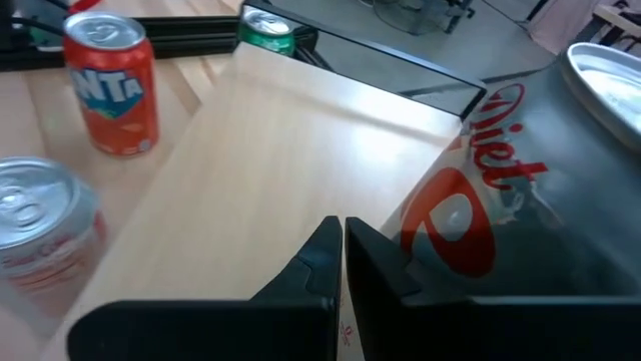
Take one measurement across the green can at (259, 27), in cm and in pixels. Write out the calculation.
Actual size ≈ 6.0 cm
Opposite edges: (239, 21), (295, 39)
Apparent size = √((295 - 239)² + (39 - 21)²) = 59 px
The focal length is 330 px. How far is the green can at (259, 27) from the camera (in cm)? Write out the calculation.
Depth = focal length × actual size / apparent size = 330 × 6.0 / 59 = 33.6 cm
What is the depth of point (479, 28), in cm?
364.9
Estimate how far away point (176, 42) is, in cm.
45.1
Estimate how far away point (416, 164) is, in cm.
22.5
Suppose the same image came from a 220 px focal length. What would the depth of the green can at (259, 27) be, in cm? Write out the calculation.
Depth = focal length × actual size / apparent size = 220 × 6.0 / 59 = 22.4 cm
